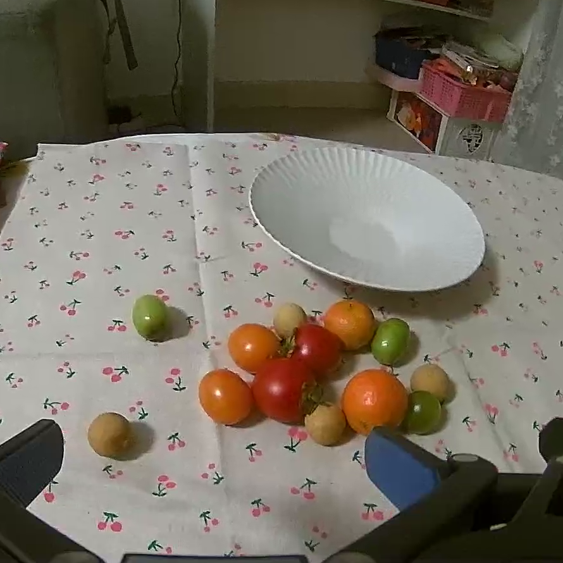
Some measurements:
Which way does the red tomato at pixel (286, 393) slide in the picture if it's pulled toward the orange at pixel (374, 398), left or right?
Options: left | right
right

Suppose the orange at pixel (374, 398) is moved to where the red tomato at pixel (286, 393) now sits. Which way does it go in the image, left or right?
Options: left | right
left

